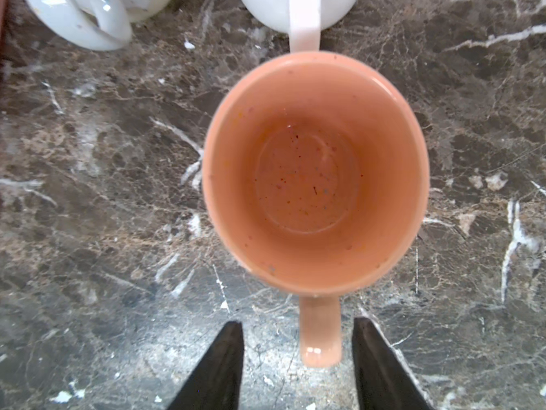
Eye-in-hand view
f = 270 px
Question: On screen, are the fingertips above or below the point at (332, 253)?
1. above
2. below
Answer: 2.

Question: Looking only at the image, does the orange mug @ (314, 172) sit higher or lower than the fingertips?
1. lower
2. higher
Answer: 2.

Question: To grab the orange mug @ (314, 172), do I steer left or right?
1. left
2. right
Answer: 2.

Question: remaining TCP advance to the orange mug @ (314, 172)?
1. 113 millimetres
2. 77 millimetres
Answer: 1.

